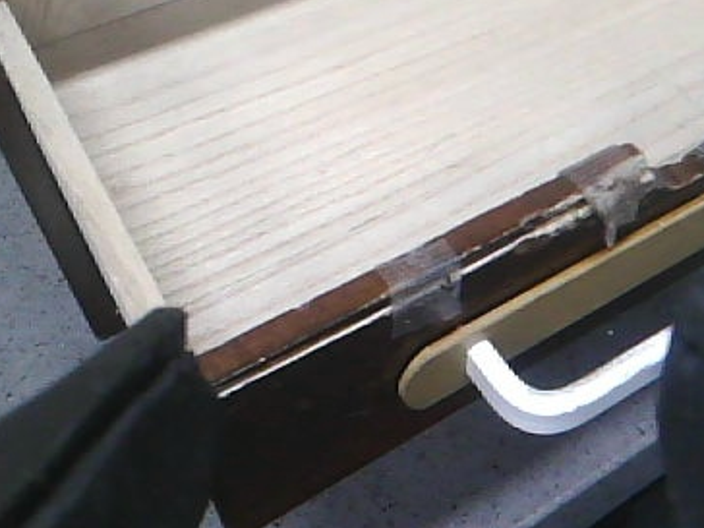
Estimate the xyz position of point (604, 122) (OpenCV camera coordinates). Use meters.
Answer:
(0.097, -0.054, 0.354)

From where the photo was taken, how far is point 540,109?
1.191 feet

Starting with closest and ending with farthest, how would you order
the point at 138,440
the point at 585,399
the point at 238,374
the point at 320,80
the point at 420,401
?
1. the point at 138,440
2. the point at 238,374
3. the point at 585,399
4. the point at 420,401
5. the point at 320,80

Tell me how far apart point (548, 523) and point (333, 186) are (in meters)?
0.160

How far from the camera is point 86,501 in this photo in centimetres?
8.6

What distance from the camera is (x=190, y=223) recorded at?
1.128 ft

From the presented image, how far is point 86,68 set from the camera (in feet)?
1.282

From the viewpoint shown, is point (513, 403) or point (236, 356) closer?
point (236, 356)

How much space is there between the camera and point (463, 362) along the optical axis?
267 millimetres

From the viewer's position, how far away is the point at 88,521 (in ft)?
0.287

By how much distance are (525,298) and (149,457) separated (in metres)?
0.175

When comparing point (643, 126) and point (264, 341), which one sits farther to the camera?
point (643, 126)

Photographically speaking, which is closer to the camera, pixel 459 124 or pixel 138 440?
pixel 138 440

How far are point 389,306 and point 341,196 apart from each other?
0.117 metres

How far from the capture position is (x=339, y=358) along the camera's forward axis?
9.33 inches

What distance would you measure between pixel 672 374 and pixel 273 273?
0.225 metres

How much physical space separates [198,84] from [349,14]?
0.238 feet

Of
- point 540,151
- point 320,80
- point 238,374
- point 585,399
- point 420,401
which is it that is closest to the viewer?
point 238,374

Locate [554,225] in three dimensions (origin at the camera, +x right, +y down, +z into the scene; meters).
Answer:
(0.053, -0.010, 0.248)

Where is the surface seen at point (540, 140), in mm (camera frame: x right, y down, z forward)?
(71, -46, 352)

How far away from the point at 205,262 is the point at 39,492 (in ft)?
0.834

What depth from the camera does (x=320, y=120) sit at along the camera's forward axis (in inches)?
14.49

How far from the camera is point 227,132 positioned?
36.8cm
